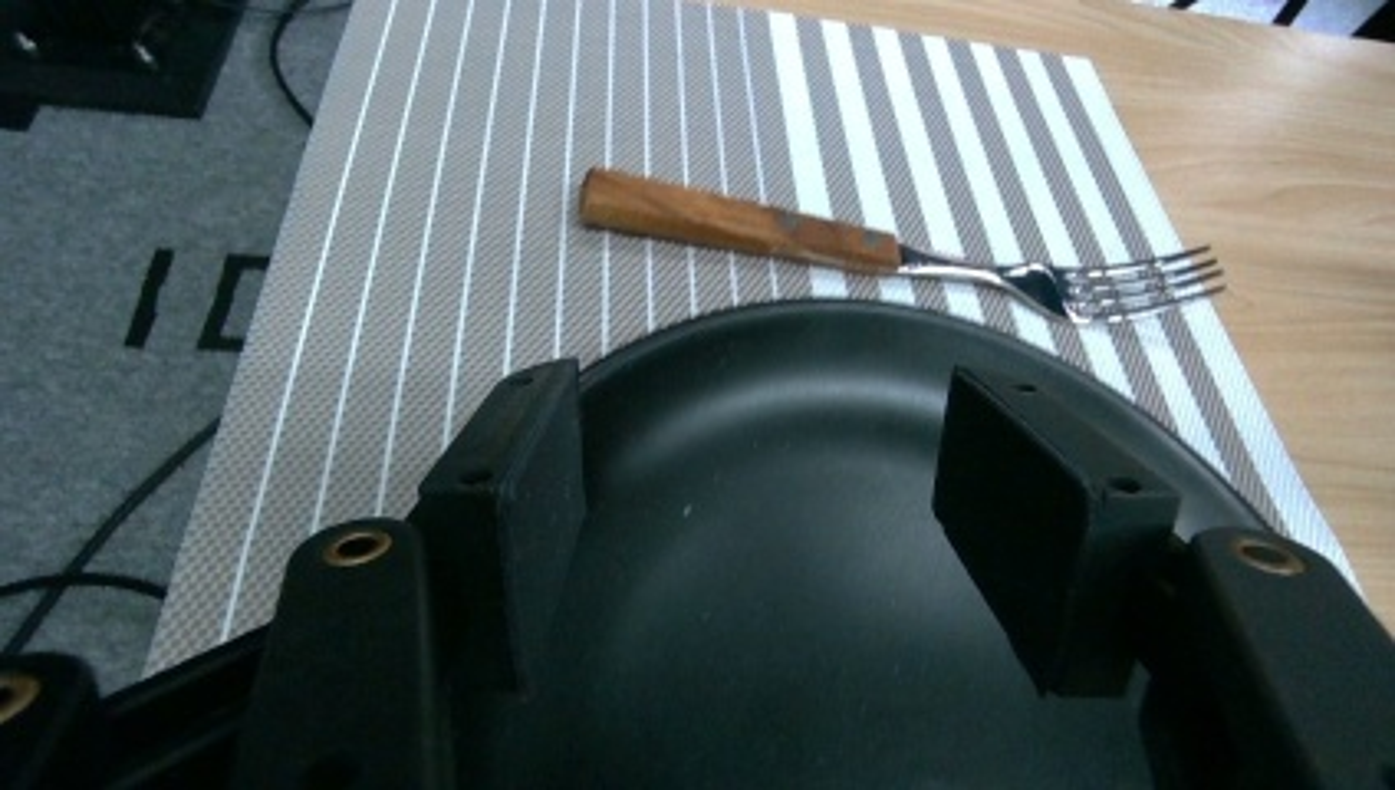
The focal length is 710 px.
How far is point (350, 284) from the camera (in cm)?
19.0
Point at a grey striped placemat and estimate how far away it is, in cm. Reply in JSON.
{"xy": [932, 139], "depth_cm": 26.6}
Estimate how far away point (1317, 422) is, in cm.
23.1
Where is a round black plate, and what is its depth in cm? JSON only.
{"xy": [781, 656], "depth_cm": 15.6}
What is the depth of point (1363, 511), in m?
0.216
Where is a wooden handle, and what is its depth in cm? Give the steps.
Position in the image: (633, 205)
Endpoints: (584, 194), (900, 257)
Span in pixels = √((900 − 584)² + (257 − 194)²) = 322 px
True span ≈ 9.8 cm
Distance = focal length × true span ÷ span in pixels = 710 × 9.8 ÷ 322 = 21.6 cm
